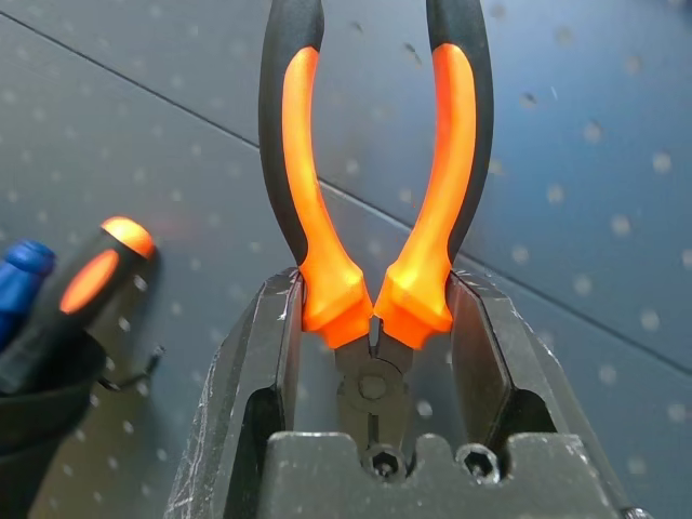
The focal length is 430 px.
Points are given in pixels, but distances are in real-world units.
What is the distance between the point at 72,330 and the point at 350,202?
0.433 ft

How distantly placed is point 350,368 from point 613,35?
148 millimetres

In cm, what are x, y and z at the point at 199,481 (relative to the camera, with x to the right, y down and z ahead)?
(-2.3, 3.7, 7.1)

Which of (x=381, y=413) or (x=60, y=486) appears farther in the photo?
(x=60, y=486)

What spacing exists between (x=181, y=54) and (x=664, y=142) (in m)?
0.207

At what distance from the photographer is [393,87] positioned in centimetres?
17.3

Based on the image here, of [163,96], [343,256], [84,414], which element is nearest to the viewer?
[343,256]

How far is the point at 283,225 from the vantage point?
125mm

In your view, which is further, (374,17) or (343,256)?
(374,17)

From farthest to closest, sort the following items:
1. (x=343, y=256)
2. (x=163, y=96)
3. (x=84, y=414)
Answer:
(x=163, y=96), (x=84, y=414), (x=343, y=256)

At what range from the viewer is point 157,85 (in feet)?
0.688

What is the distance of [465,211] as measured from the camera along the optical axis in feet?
0.399

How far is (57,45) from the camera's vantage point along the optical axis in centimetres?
23.1

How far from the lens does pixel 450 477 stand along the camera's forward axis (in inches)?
2.60

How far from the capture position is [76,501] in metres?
0.248

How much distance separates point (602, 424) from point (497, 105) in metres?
0.124

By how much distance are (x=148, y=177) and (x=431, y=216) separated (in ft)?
0.508

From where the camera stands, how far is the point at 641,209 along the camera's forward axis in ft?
0.482

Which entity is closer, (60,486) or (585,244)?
(585,244)

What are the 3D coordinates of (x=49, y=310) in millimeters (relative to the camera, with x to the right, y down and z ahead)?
(-122, 21, 180)

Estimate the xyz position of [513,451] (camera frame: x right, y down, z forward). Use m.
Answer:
(0.029, 0.031, 0.070)

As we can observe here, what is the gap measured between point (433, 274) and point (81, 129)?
20.8 centimetres

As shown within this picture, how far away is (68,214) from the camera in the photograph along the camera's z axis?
233 millimetres
